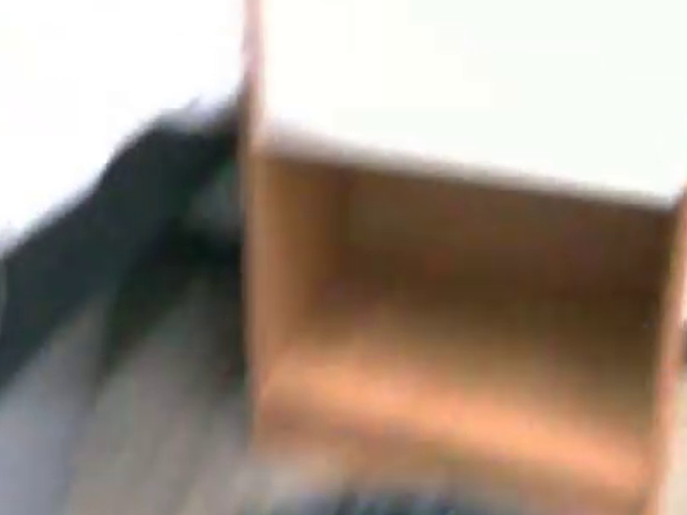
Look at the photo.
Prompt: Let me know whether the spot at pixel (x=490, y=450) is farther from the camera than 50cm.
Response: Yep

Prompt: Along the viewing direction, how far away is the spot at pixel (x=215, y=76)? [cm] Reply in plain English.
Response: It's about 70.9cm away.

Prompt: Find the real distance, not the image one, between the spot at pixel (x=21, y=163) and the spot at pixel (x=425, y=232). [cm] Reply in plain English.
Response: Just about 64.1cm.

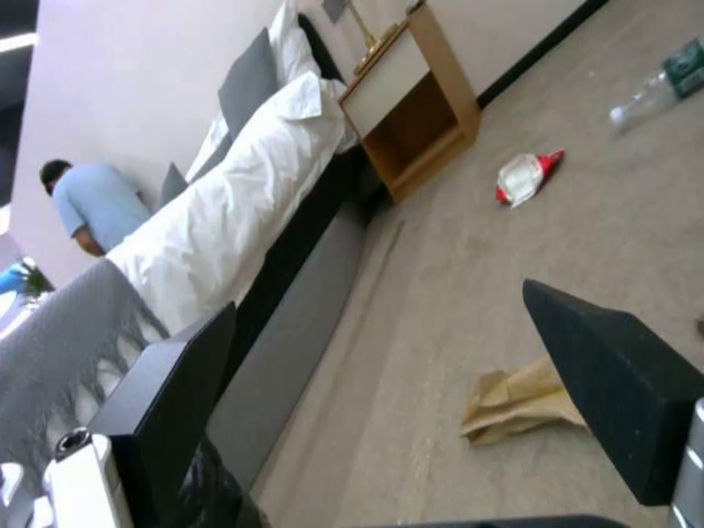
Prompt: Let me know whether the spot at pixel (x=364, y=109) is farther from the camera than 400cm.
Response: Nope

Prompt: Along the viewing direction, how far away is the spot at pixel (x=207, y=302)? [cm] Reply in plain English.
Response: It's about 87.5cm away.

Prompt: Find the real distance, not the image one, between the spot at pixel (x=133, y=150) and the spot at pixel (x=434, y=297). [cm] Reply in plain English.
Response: Just about 237.8cm.

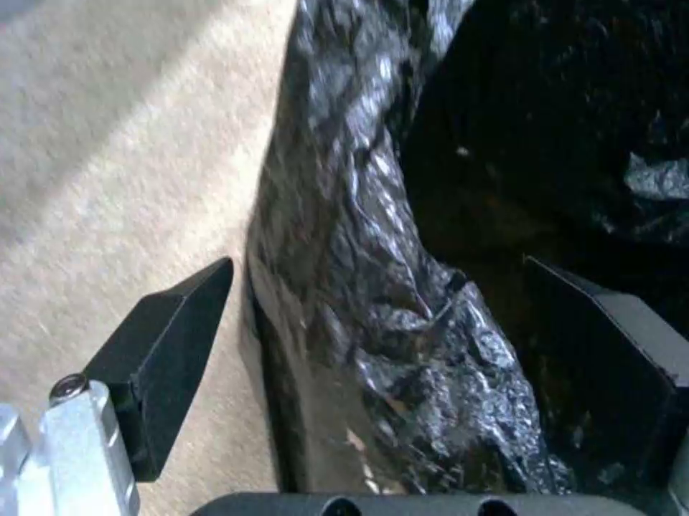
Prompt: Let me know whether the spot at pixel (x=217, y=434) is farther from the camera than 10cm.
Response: Yep

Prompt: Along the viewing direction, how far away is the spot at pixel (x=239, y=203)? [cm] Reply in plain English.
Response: It's about 35.4cm away.

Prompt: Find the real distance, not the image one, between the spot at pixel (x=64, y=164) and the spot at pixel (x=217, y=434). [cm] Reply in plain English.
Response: Just about 23.8cm.

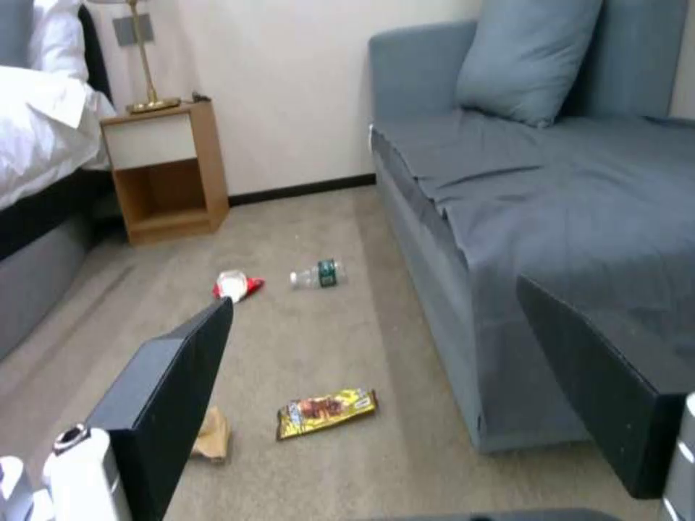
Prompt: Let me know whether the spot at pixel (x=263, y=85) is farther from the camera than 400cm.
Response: Nope

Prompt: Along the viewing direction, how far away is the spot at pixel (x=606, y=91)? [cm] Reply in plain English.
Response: It's about 107.1cm away.

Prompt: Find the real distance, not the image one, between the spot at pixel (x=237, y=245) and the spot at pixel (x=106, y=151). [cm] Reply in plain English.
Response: Just about 65.2cm.

